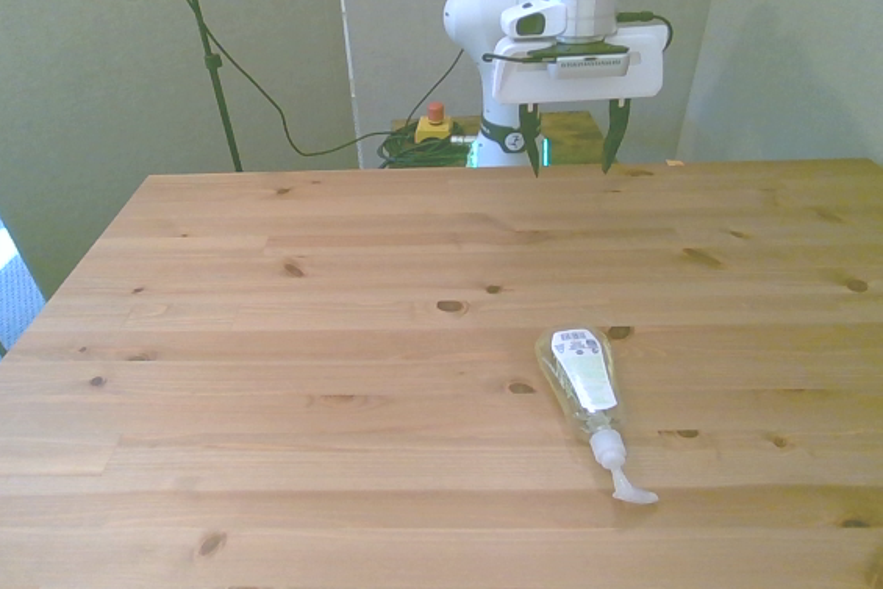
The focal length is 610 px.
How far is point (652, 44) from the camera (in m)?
0.689
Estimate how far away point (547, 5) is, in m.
0.668
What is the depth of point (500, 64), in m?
0.697
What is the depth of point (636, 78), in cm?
70.7
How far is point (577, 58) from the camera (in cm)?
70.0
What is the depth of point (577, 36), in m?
0.664
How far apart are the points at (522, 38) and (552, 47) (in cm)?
3.7
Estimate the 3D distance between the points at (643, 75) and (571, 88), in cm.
8.2
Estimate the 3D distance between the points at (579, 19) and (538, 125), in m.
0.137
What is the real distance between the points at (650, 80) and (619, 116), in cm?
5.4
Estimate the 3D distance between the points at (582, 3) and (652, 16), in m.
0.099
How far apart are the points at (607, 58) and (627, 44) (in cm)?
2.6
